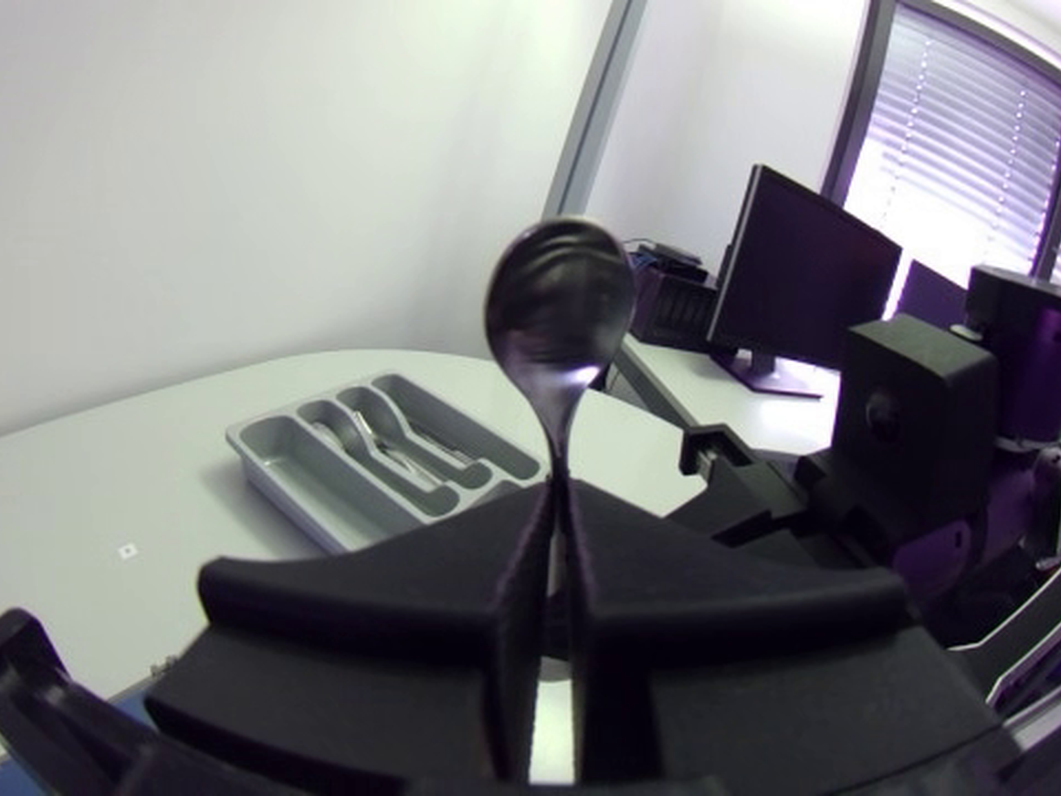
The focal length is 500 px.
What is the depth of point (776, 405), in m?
1.217
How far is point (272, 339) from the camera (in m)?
0.711
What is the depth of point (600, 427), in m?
0.833
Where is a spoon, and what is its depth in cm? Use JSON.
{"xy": [558, 310], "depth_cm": 9.6}
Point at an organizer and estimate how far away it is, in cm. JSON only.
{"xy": [376, 423], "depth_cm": 61.1}
